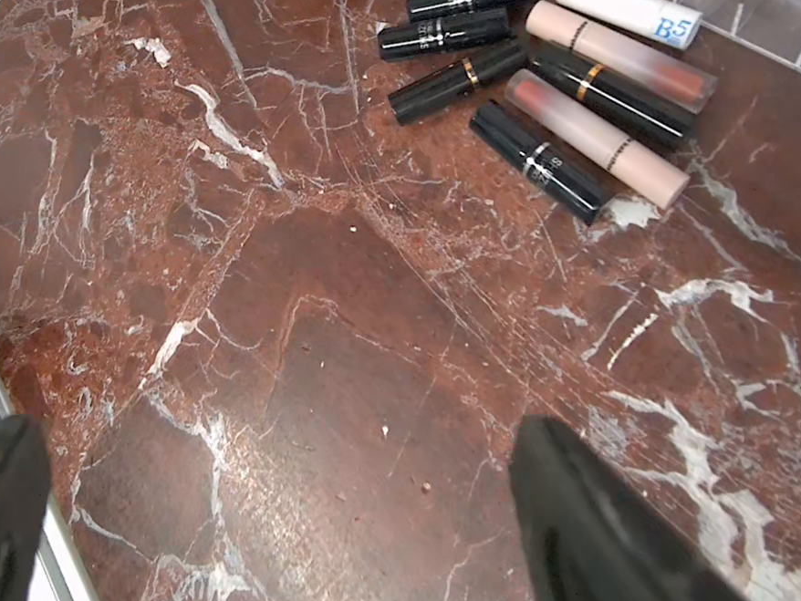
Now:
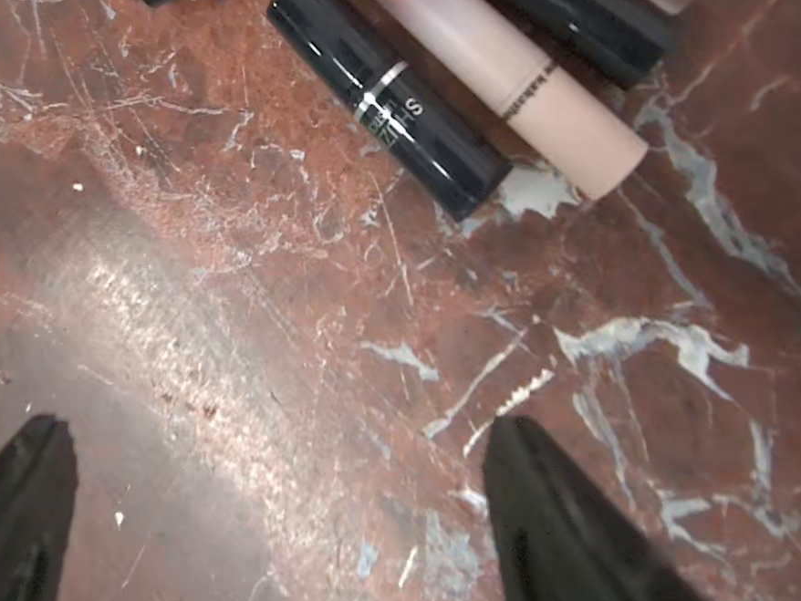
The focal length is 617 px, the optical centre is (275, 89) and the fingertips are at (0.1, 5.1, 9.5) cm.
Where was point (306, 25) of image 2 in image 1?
[492, 126]
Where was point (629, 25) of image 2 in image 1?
[670, 116]
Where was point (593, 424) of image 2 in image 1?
[686, 343]
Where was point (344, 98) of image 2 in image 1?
[515, 165]
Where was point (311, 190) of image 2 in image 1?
[498, 221]
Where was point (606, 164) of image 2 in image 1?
[667, 188]
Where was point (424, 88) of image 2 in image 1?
[562, 155]
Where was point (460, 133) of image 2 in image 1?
[584, 177]
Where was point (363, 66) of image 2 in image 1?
[525, 147]
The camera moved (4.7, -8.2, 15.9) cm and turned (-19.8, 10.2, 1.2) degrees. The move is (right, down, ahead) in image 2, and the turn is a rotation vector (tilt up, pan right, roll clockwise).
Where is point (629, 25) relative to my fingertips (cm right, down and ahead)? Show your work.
In image 1: (670, 116)
Lens distortion: small
With the camera's turn undone = (670, 116) rotated by (19.8, -10.2, -1.2) degrees = (541, -103)
Parallax in y = -103 − 25 = -128 px
Pixels from centre = -103 − 89 = -192 px
Depth = (focal length × move down − pixels from centre × move ahead) ÷ parallax = (617 × (-8.2) − (-192) × 15.9) ÷ (-128) = (-5059.4 − (-3052.8)) ÷ (-128) = -2006.6 ÷ (-128) = 15.7 cm
Right of the camera = (x − centre x) × depth ÷ focal length = (629 − 275) × 15.7 ÷ 617 = 9.0 cm
Down from the camera = (y − centre y) × depth ÷ focal length = (25 − 89) × 15.7 ÷ 617 = -1.6 cm
Offset = (right, down, depth) − fingertips = (9.0, -1.6, 15.7) − (0.1, 5.1, 9.5) = (8.9, -6.7, 6.2) cm
Between the fingers? no
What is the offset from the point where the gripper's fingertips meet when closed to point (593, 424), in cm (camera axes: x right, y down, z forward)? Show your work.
In image 1: (686, 343)
Lens distortion: small
With the camera's turn undone = (686, 343) rotated by (19.8, -10.2, -1.2) degrees = (523, 99)
Parallax in y = 99 − 424 = -325 px
Pixels from centre = 99 − 89 = 10 px
Depth = (focal length × move down − pixels from centre × move ahead) ÷ parallax = (617 × (-8.2) − 10 × 15.9) ÷ (-325) = (-5059.4 − 159) ÷ (-325) = -5218.4 ÷ (-325) = 16.1 cm
Right of the camera ≈ 8.3 cm
Down from the camera ≈ 8.2 cm
Offset = (right, down, depth) − fingertips = (8.3, 8.2, 16.1) − (0.1, 5.1, 9.5) = (8.2, 3.1, 6.6) cm
Between the fingers? no
